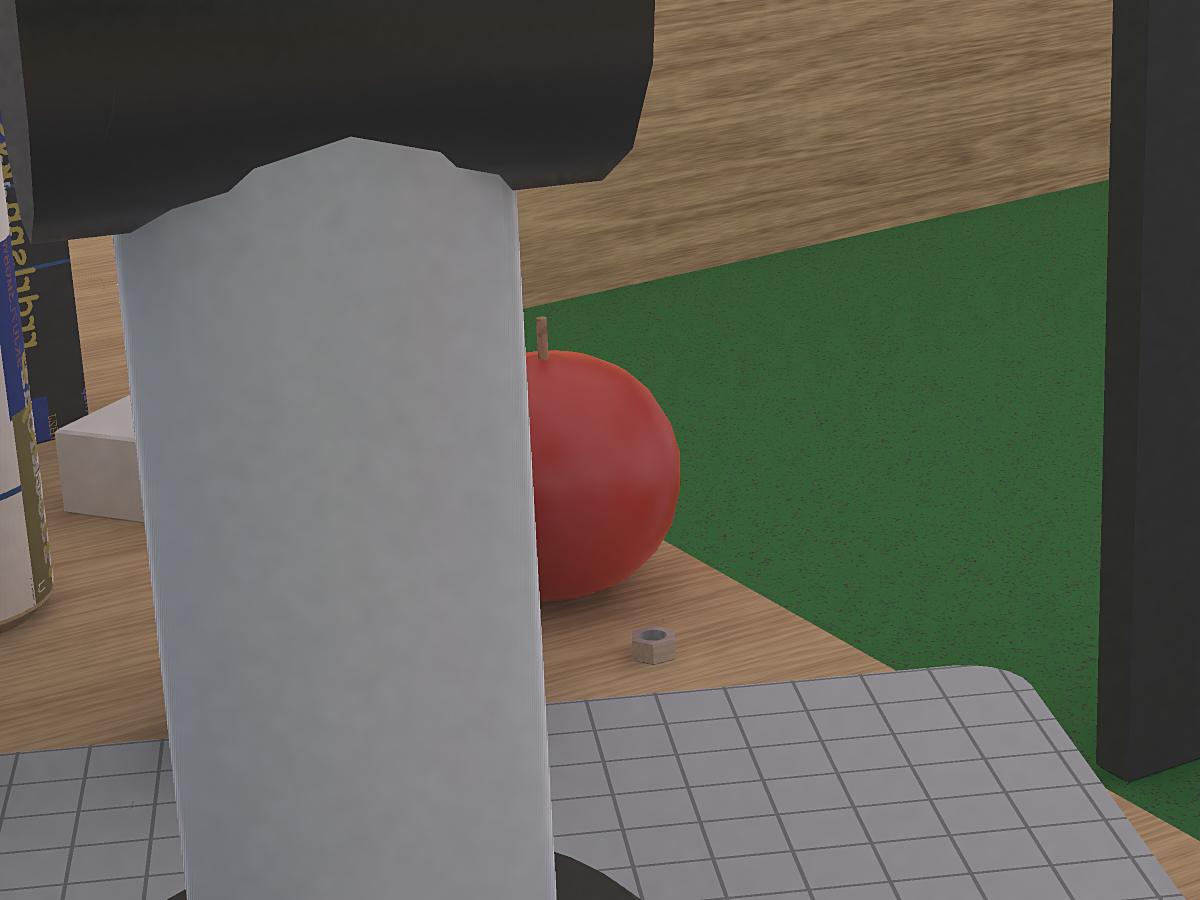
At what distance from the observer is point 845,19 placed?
3520 mm

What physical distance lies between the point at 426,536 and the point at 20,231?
0.421m

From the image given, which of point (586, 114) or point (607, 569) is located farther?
point (607, 569)

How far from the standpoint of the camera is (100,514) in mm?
655

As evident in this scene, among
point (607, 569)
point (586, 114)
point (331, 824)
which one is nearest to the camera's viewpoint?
point (586, 114)

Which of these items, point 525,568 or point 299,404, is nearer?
point 299,404

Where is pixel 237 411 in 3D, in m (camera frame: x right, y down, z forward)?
(-0.046, -0.005, 0.305)

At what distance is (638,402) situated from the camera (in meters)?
0.569

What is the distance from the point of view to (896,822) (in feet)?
1.534

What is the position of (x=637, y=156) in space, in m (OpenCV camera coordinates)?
(0.052, -0.409, 3.367)

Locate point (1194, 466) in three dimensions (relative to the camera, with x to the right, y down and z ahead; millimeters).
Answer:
(451, 13, 1833)

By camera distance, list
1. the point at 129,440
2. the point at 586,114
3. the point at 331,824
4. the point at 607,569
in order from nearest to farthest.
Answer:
the point at 586,114
the point at 331,824
the point at 607,569
the point at 129,440

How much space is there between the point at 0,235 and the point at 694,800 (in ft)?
0.701

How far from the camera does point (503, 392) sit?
12.54 inches

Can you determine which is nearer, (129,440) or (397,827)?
(397,827)

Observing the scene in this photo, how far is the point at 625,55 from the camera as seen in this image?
295 mm

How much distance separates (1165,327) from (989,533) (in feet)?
2.182

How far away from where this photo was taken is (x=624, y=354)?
3.085 meters

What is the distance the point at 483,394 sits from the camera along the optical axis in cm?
31.5

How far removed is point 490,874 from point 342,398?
7.3cm

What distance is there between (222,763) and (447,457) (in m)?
0.053

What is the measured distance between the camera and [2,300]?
56.2cm

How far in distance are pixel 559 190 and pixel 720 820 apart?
2867mm
